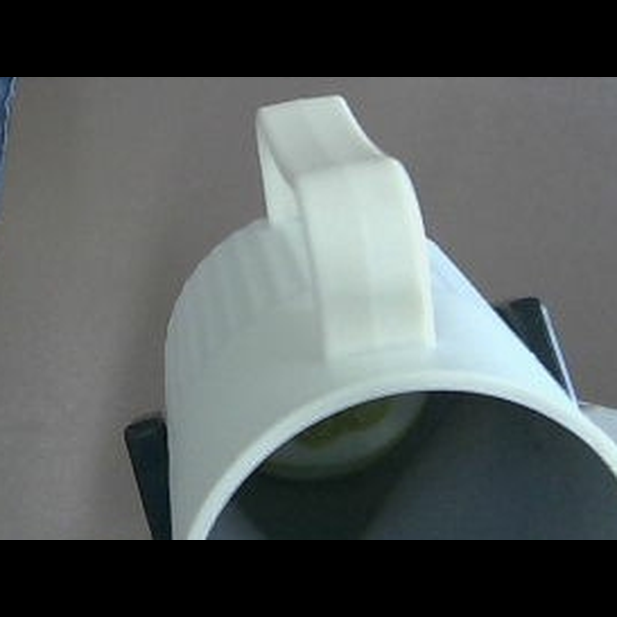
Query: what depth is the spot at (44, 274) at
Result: 0.403 m
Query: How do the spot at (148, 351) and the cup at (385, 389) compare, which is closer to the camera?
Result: the cup at (385, 389)
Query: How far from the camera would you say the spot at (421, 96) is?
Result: 0.428 m
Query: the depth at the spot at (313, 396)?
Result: 0.167 m
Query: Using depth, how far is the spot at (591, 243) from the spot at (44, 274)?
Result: 0.252 m
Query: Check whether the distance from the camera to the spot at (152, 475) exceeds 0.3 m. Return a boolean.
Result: false
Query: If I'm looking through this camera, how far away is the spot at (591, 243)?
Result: 0.500 m
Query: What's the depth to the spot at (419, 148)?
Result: 0.440 m
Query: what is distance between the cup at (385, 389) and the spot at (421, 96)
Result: 0.281 m
